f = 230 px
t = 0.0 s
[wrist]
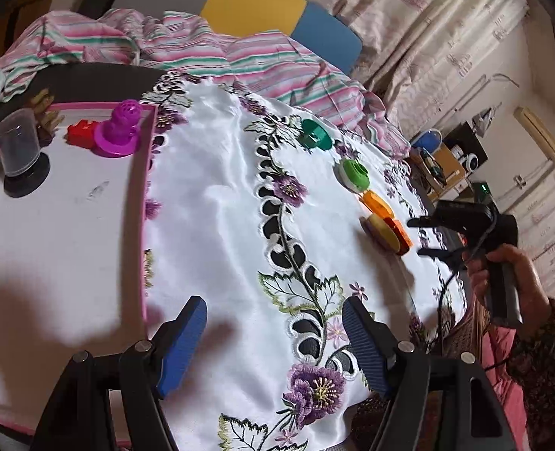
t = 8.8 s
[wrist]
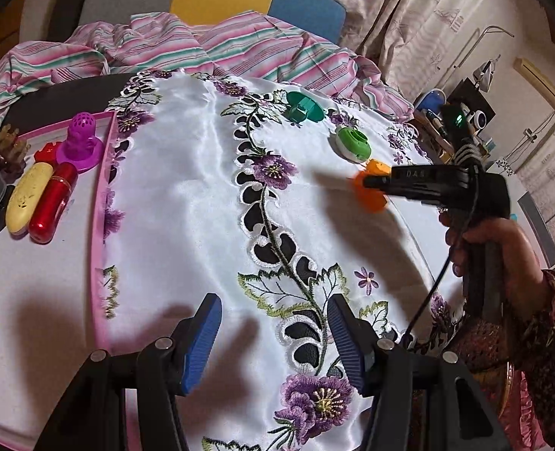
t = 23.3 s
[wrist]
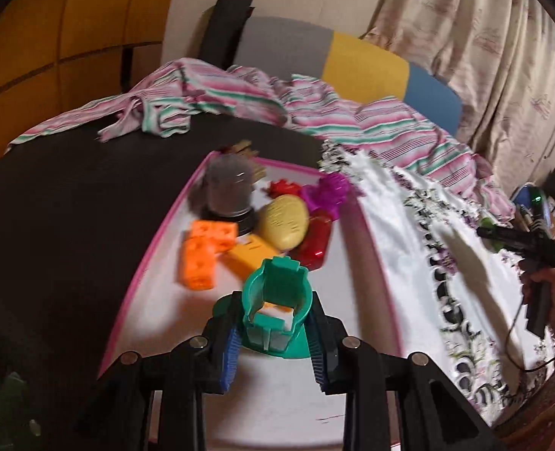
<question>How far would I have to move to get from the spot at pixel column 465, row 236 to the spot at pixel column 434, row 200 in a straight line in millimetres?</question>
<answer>107 mm</answer>
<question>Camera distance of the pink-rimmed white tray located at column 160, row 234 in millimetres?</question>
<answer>172 mm</answer>
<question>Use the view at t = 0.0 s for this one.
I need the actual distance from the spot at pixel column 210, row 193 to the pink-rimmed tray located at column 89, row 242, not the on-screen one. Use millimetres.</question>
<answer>125 mm</answer>
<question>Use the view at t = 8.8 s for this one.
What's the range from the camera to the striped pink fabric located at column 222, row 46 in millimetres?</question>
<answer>518 mm</answer>
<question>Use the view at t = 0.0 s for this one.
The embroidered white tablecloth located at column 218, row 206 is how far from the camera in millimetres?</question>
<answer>219 mm</answer>
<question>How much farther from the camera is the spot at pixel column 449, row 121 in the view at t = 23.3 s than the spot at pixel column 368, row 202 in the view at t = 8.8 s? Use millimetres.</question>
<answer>581 mm</answer>
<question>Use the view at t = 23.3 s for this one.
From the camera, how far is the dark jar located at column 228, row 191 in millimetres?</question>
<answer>198 mm</answer>
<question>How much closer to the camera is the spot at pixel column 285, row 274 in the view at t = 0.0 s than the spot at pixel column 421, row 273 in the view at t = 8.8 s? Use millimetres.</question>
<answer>35 mm</answer>
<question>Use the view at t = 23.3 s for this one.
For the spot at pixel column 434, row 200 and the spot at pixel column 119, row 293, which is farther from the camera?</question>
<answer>the spot at pixel column 434, row 200</answer>
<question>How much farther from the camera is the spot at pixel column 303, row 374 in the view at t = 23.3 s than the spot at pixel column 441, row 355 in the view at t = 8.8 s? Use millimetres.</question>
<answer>78 mm</answer>
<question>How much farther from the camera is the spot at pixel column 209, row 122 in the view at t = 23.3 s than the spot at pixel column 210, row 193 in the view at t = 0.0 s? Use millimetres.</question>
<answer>203 mm</answer>
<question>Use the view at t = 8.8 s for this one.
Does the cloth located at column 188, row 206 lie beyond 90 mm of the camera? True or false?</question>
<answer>true</answer>
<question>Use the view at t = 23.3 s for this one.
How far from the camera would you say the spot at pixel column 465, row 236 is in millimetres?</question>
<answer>374 mm</answer>
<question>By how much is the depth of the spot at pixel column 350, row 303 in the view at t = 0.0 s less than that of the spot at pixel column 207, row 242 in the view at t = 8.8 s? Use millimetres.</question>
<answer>71 mm</answer>
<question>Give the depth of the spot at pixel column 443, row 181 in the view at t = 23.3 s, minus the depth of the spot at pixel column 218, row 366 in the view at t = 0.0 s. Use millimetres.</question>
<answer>492 mm</answer>
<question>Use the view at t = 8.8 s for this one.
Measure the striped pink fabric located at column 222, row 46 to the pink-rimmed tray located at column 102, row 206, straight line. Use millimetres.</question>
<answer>633 mm</answer>
